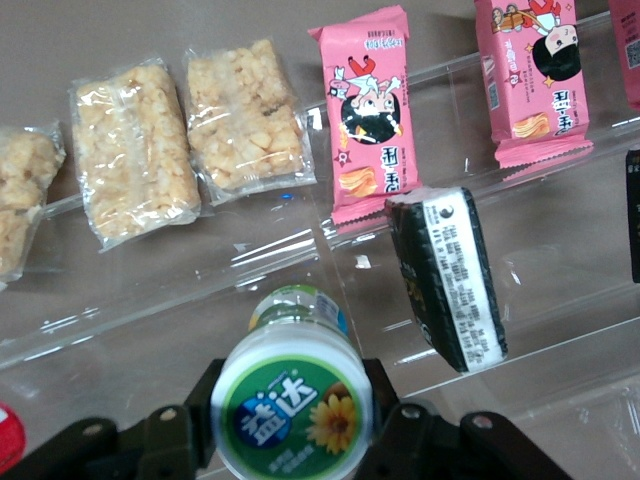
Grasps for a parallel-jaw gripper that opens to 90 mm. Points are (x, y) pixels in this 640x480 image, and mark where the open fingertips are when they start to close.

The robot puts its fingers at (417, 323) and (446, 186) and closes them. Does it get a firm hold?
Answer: No

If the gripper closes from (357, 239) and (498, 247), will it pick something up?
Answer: Yes

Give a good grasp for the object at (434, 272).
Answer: [[364, 219], [501, 304]]

